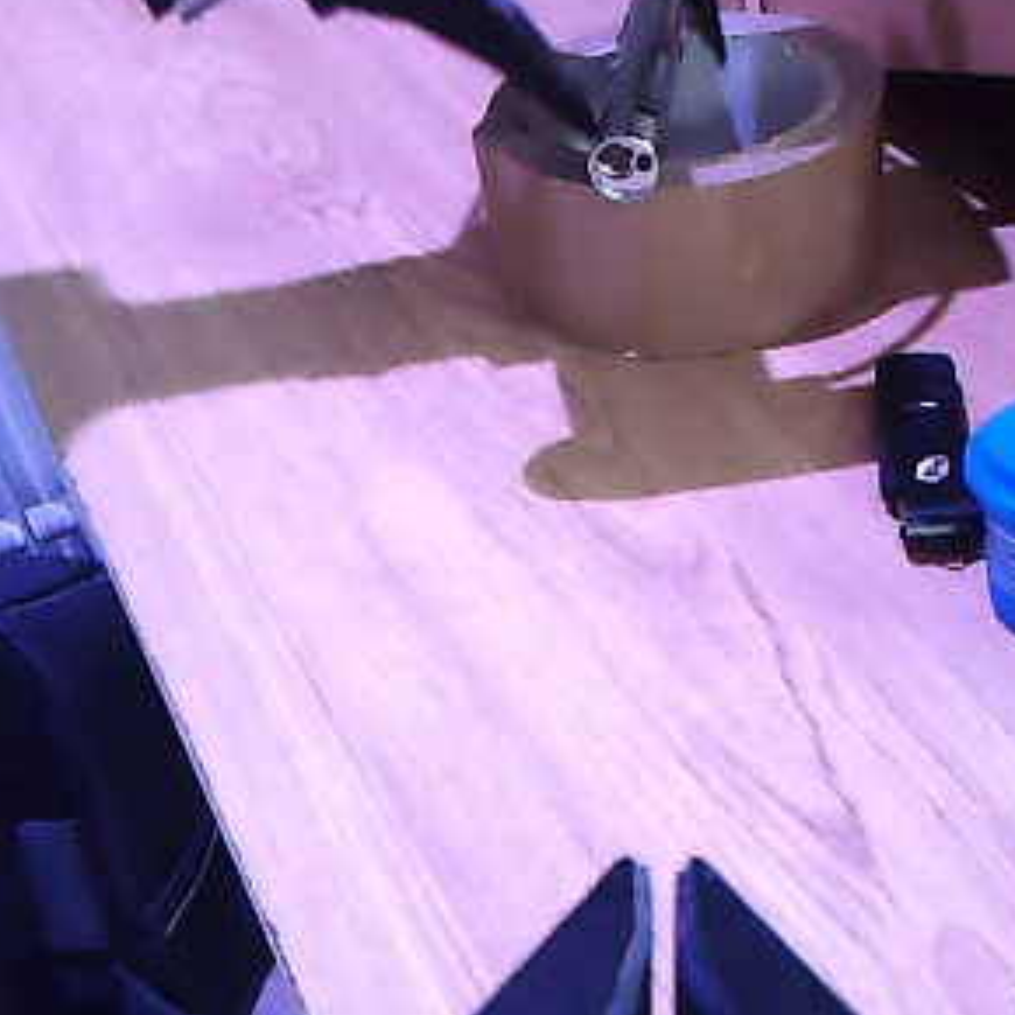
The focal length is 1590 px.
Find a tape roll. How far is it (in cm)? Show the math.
Pixel: (747, 250)
Opposite edges: (492, 225), (875, 159)
Span in the image = sqrt((875 - 492)**2 + (225 - 159)**2) = 389 px
Real span ~ 10.2 cm
Distance from the camera = focal length * real span / span in the image = 1590 * 10.2 / 389 = 41.7 cm
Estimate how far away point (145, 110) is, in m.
0.57
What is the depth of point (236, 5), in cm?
64.7
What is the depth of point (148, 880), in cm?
105.5
